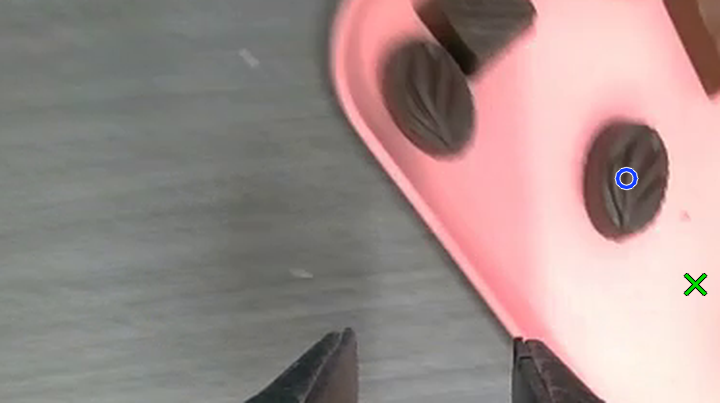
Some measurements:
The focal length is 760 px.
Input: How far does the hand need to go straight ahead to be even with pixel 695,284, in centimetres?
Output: Approximately 6.9 cm.
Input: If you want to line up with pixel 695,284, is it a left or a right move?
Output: Right.
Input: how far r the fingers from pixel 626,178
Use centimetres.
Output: Approximately 10.1 cm.
